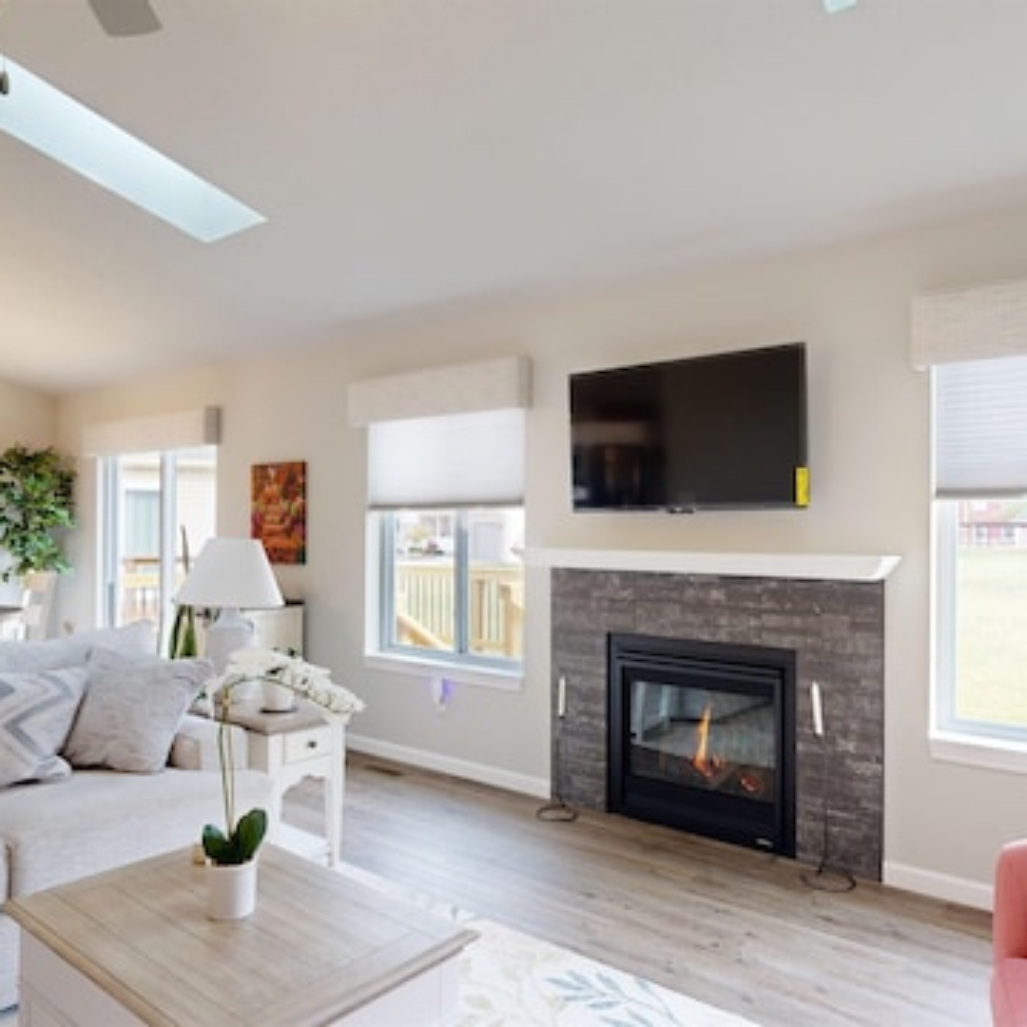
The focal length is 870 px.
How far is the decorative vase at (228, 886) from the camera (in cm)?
182.9
